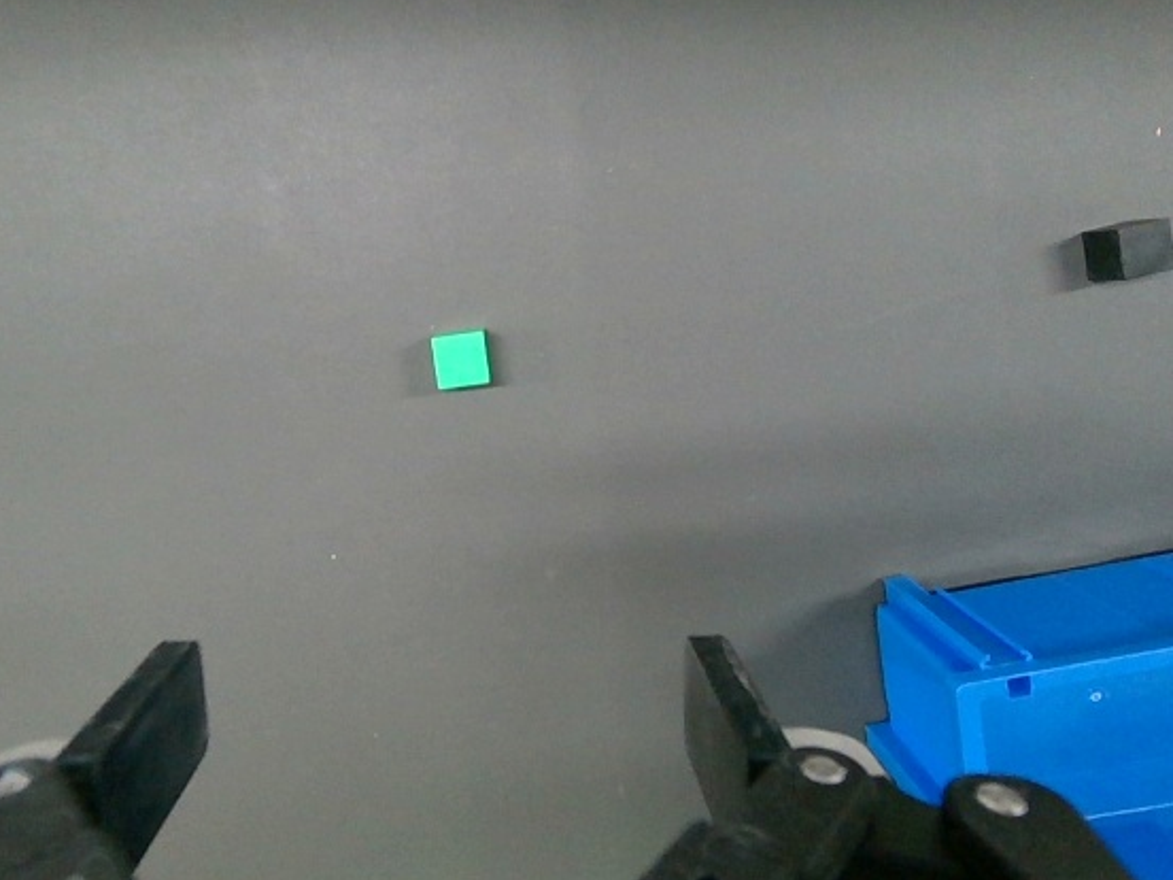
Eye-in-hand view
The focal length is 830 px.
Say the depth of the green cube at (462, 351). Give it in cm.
Approximately 56.7cm.
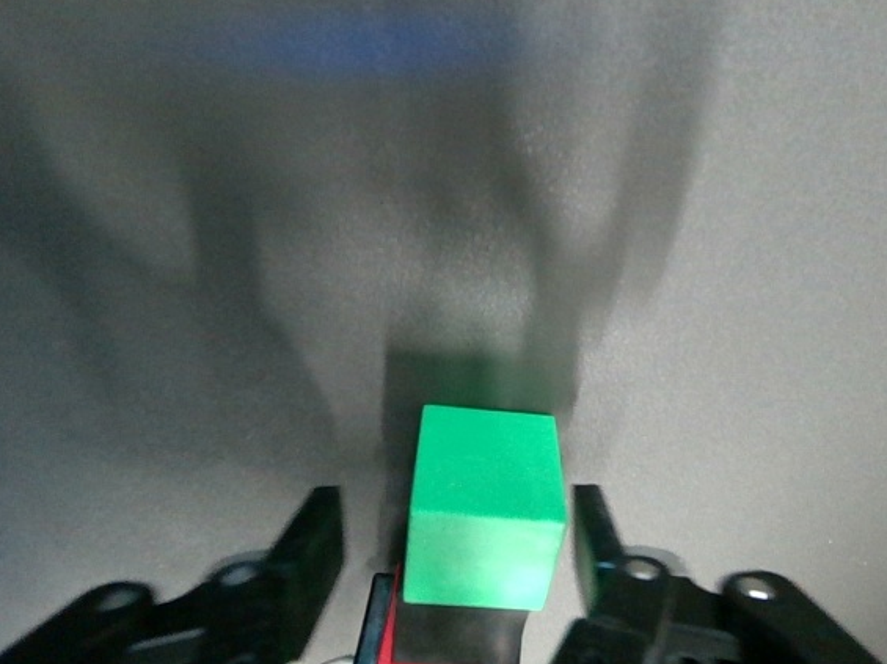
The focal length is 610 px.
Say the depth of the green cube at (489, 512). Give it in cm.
Approximately 13.0cm.
